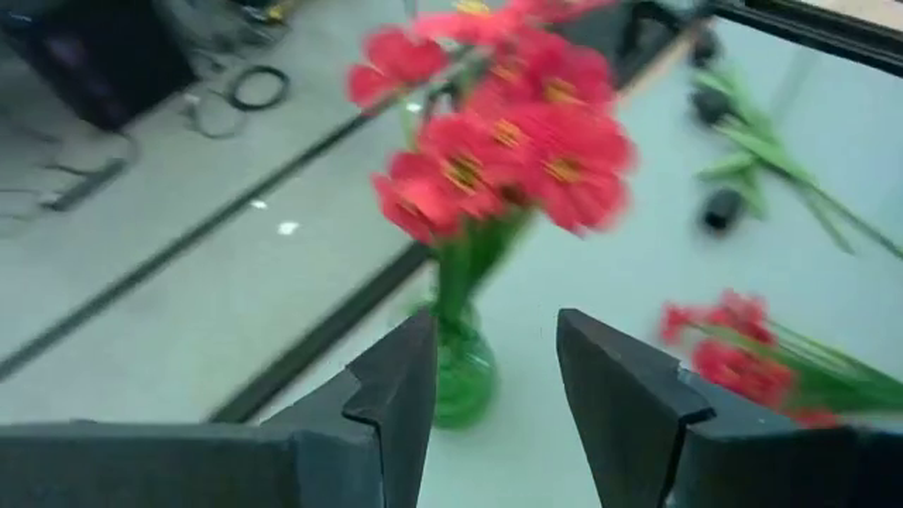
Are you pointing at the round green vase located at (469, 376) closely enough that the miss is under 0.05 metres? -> No.
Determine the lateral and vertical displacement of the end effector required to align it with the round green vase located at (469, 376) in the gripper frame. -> Move 0.1 centimetres left and 12.4 centimetres down.
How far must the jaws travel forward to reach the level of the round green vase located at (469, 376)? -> Close to 16.6 centimetres.
